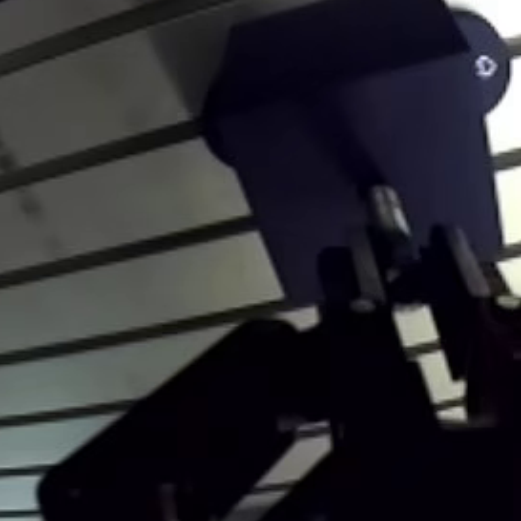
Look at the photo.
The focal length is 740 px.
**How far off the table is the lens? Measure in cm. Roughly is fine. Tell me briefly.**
The camera is 25cm above the table.

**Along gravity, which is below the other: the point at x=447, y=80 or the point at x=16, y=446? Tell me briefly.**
Of the point at x=447, y=80 and the point at x=16, y=446, the point at x=16, y=446 is lower.

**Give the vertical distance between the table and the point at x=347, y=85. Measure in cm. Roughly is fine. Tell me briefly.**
The point at x=347, y=85 is 7cm above the table.

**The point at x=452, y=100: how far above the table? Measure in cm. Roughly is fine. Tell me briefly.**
Relative to the table, the height of the point at x=452, y=100 is 7cm.

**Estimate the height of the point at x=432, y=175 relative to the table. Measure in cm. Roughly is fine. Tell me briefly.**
Relative to the table, the height of the point at x=432, y=175 is 7cm.

